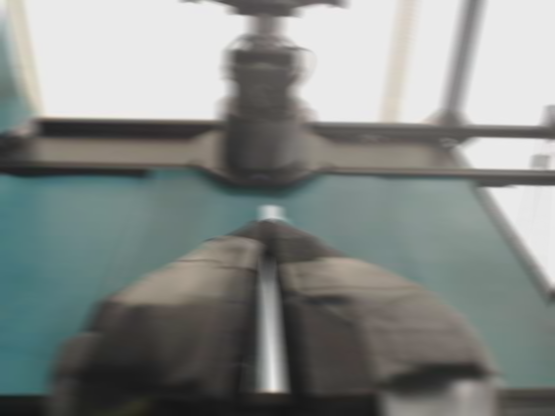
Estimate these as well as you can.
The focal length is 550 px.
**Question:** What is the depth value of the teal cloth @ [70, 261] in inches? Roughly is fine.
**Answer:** 23 inches

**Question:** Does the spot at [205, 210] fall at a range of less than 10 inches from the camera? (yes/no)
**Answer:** no

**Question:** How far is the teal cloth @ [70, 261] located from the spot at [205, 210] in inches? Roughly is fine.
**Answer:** 6 inches

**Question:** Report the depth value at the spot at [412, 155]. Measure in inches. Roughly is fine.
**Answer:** 33 inches

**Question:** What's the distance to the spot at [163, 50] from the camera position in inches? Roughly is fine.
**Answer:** 57 inches

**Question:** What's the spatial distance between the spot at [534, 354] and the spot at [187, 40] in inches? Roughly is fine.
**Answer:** 47 inches

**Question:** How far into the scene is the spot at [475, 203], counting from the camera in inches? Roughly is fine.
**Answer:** 28 inches

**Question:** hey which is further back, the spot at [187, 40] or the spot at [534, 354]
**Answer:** the spot at [187, 40]

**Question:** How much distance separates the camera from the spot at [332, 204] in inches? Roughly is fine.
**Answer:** 27 inches

